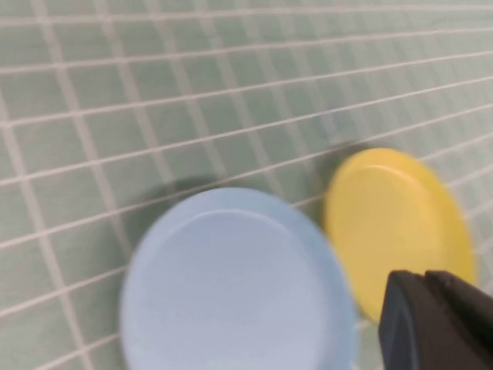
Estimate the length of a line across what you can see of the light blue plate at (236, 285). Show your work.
Actual size ≈ 16.6 cm
Opposite edges: (126, 279), (344, 279)
Size in pixels = 344 − 126 = 218 px
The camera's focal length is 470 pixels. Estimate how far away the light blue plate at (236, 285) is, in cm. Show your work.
Depth = focal length × actual size ÷ size in pixels = 470 × 16.6 ÷ 218 = 35.8 cm
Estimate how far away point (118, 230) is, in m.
0.333
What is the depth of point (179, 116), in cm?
38.8
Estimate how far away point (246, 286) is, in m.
0.346
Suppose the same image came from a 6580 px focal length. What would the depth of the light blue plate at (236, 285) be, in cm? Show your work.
Depth = focal length × actual size ÷ size in pixels = 6580 × 16.6 ÷ 218 = 501.0 cm
